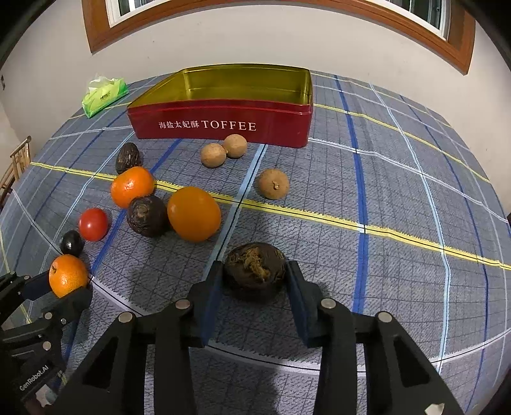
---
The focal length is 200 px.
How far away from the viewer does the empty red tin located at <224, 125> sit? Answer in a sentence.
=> I'd say 18.9 cm.
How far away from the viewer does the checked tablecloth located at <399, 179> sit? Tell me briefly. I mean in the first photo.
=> Around 17.6 cm.
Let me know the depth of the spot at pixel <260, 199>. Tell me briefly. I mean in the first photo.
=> 16.2 cm, roughly.
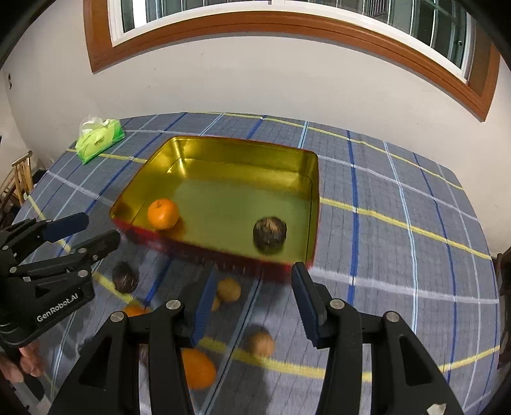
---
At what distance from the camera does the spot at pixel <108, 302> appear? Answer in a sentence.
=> Its depth is about 17.4 cm.
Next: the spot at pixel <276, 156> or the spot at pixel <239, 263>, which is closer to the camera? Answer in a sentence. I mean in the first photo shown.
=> Pretty sure it's the spot at pixel <239, 263>.
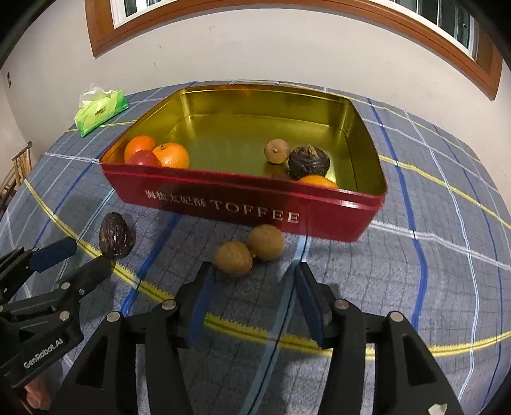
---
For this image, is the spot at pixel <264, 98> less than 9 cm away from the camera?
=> Nope
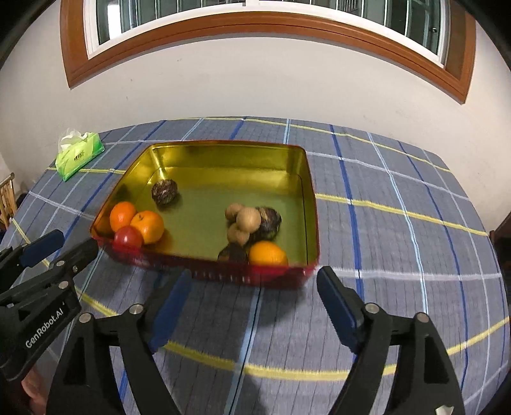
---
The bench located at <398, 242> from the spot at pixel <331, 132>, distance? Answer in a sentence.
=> It's about 29.5 cm.
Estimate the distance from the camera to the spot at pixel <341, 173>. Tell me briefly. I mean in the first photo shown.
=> About 17.8 cm from the camera.
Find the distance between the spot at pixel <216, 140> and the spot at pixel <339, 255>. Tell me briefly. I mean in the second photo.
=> About 23.9 cm, straight-line.
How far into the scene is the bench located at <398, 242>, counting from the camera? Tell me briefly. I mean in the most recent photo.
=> 21.2 cm or so.
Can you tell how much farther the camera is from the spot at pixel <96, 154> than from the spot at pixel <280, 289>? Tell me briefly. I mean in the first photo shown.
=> Around 10.5 cm, I think.
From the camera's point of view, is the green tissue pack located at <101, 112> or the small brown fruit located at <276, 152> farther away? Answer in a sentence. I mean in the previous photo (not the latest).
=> The green tissue pack is the farther one.
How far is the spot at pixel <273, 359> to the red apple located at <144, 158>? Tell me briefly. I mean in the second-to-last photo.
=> About 17.0 cm, straight-line.
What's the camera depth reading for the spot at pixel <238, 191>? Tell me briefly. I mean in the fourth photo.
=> 26.5 cm, roughly.
